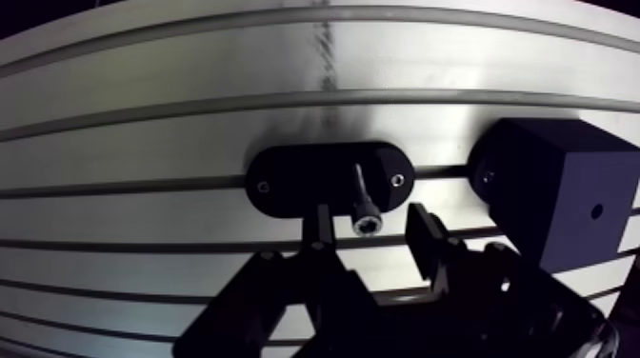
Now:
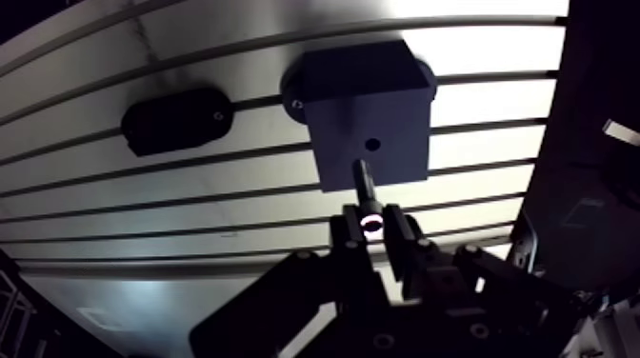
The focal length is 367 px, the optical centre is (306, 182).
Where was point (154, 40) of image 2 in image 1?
[340, 60]
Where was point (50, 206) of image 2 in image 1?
[65, 275]
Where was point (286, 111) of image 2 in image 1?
[471, 187]
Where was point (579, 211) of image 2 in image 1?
hidden
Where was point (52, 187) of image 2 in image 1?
[79, 249]
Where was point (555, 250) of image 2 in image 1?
out of view
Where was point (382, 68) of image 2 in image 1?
[593, 135]
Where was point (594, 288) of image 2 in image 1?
out of view
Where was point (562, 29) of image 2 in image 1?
out of view
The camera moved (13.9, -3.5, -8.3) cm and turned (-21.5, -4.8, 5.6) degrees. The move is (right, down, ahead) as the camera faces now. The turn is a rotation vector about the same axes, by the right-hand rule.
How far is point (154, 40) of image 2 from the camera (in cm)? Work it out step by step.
Match in image 1: (340, 60)
Lens distortion: too large to triangulate
Depth ≈ 24.3 cm
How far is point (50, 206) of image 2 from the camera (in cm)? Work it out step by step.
Match in image 1: (65, 275)
Lens distortion: too large to triangulate
Depth ≈ 38.1 cm
